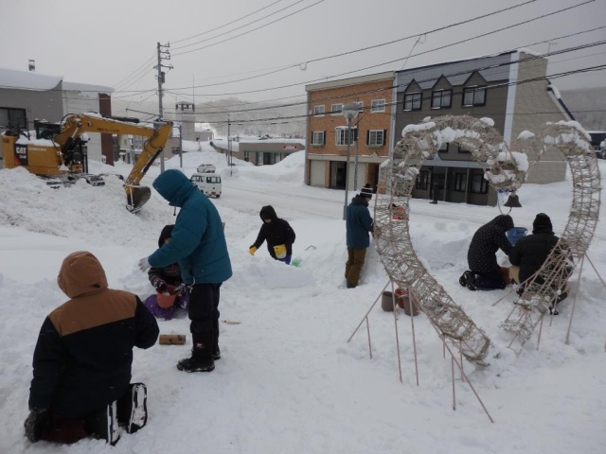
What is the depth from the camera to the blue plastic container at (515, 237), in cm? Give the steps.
Edges: (508, 241), (526, 228)
True span parallel to the image plane ≈ 34.8 cm
Span in the image = √((526 - 508)² + (241 - 228)²) = 22 px
Focal length ≈ 420 px
Distance = focal length × true span / span in the image = 420 × 34.8 / 22 = 664.4 cm
